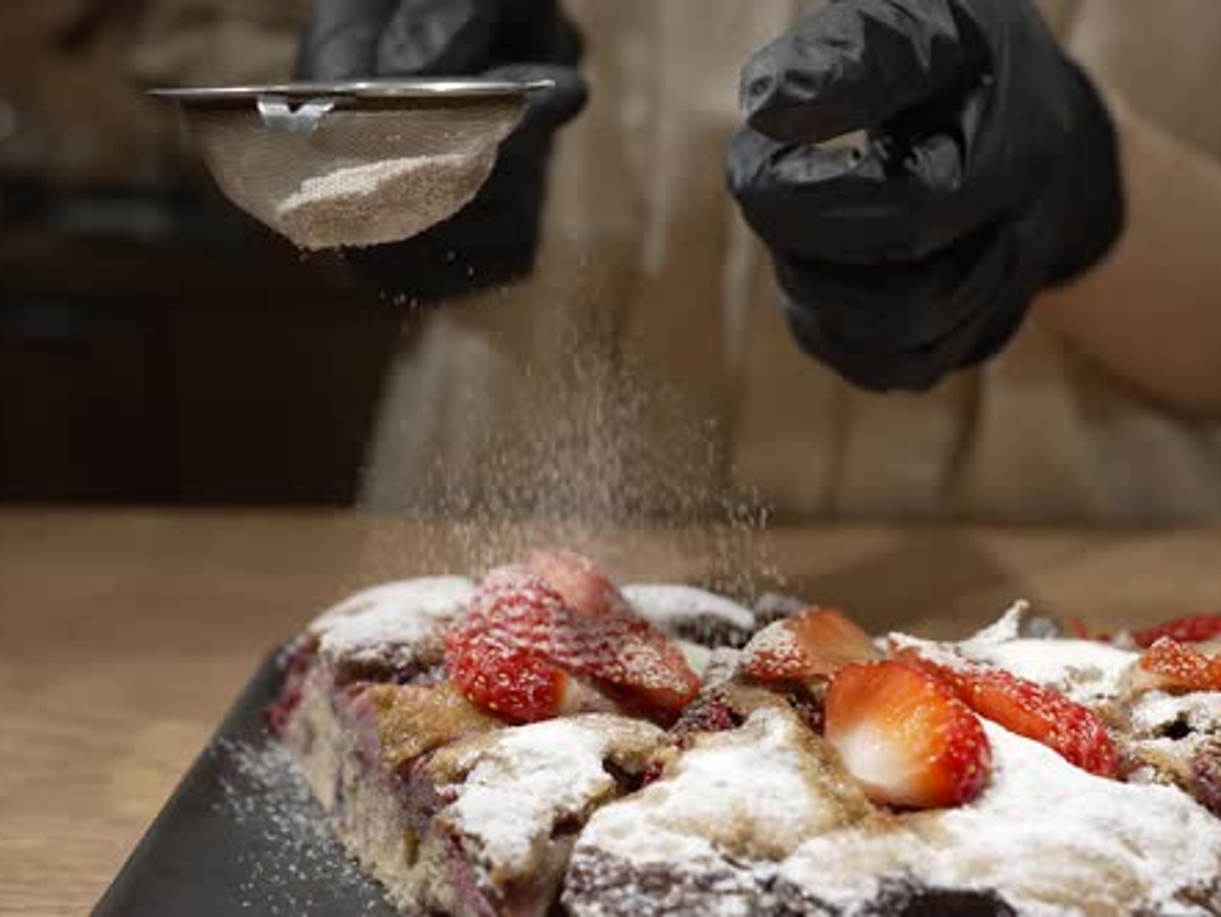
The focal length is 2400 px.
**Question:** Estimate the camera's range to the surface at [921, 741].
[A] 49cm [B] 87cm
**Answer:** A

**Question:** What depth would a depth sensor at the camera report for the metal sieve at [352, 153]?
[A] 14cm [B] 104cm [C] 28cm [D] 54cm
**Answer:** D

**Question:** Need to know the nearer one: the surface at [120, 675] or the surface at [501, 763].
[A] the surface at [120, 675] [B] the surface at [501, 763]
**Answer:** B

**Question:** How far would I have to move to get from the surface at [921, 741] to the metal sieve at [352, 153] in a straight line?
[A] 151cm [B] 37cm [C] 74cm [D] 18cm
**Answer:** D

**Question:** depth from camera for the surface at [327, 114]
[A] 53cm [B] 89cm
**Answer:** A

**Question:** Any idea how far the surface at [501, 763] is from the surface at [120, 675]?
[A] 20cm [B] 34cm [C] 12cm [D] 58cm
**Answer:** A

